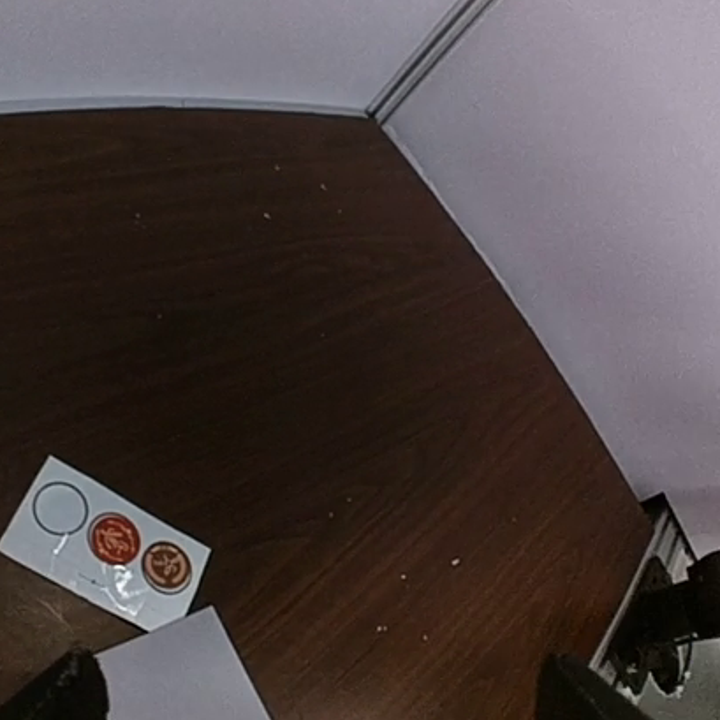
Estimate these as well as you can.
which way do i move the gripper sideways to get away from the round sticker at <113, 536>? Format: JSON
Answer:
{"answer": "right"}
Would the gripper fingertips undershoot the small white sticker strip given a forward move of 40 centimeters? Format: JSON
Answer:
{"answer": false}
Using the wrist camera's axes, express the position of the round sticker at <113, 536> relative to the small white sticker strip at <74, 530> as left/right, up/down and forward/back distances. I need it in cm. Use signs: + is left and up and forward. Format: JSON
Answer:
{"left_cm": -2.0, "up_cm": -0.5, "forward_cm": 1.2}
